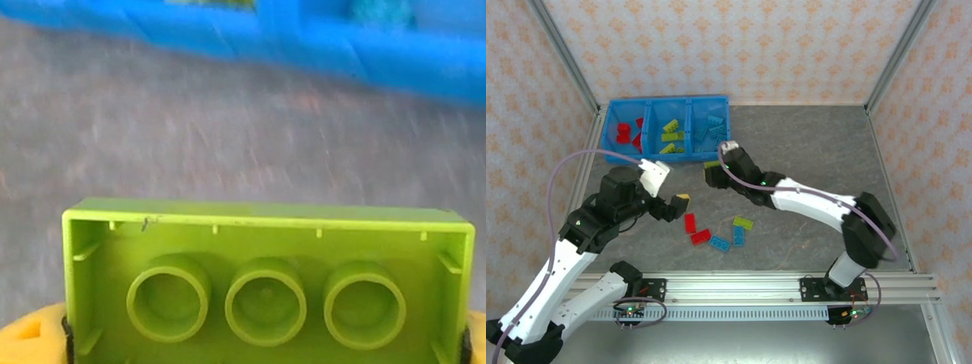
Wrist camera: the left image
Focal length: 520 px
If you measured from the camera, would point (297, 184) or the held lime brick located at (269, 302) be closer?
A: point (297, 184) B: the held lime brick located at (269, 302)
B
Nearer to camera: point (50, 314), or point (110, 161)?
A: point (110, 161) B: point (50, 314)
B
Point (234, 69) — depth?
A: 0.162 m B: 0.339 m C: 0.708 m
B
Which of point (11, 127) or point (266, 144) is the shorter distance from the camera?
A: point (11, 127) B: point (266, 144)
B
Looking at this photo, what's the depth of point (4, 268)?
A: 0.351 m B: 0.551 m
A
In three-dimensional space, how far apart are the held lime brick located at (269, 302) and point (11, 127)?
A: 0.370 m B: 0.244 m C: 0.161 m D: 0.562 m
A
